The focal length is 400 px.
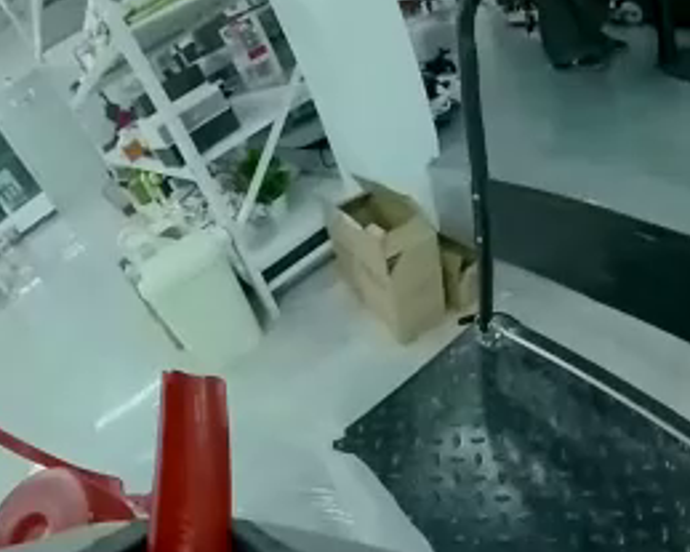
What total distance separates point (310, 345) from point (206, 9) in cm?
120.3

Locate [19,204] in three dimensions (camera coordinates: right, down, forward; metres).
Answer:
(-4.216, -1.131, 4.244)

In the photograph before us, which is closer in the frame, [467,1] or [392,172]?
[467,1]

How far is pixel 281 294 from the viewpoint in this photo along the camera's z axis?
150.7 cm

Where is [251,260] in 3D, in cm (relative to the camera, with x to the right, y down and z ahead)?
(-29.0, -5.4, 127.0)

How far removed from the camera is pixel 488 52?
2.260 metres

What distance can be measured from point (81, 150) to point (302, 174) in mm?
4420

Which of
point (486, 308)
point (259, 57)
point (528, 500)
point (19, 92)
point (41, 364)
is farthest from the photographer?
point (19, 92)

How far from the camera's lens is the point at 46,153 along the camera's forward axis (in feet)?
13.913

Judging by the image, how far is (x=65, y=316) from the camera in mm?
2009

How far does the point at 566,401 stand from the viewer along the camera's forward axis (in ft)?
2.339

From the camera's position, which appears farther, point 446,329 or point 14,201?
point 14,201

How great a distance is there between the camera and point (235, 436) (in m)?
1.063

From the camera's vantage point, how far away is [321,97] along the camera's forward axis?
3.895ft

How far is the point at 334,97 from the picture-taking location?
45.67 inches

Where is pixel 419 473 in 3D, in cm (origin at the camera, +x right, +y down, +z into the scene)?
(14.4, 33.4, 68.0)

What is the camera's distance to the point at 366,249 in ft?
3.525

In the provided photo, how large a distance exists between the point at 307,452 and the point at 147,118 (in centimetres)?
111.3

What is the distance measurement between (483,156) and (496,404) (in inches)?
16.85

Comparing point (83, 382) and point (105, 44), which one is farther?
point (83, 382)

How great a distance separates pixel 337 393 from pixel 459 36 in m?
0.858

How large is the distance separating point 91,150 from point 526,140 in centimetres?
526.5

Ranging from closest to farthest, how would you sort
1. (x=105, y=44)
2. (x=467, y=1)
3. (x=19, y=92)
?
1. (x=467, y=1)
2. (x=105, y=44)
3. (x=19, y=92)
